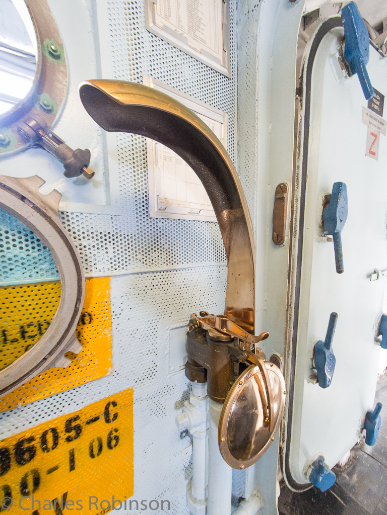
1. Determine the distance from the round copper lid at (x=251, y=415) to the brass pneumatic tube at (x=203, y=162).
About 47.6 cm.
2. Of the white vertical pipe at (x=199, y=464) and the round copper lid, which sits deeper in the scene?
That's the white vertical pipe.
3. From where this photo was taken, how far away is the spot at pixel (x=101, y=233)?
It's roughly 49.3 cm from the lens.
